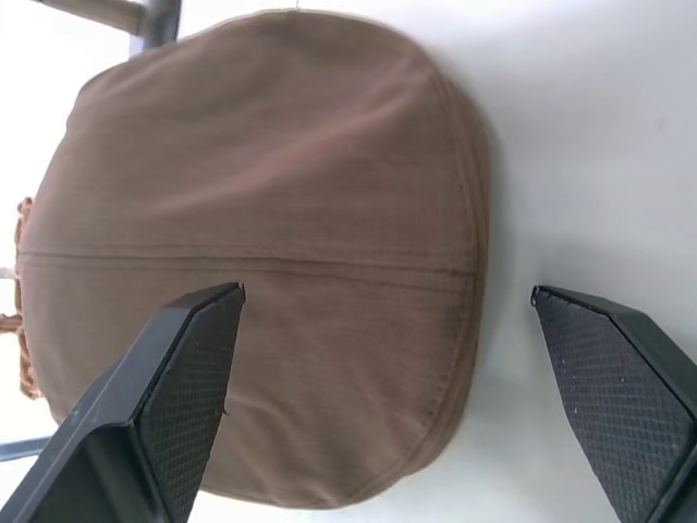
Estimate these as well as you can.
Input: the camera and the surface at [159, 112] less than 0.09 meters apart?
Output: no
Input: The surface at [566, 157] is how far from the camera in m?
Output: 0.100
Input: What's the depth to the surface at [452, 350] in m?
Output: 0.105
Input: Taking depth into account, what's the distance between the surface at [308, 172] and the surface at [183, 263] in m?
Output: 0.046
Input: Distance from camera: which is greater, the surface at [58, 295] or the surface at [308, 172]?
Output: surface at [58, 295]
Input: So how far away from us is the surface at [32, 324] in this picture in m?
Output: 0.156
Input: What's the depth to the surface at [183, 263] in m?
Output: 0.125
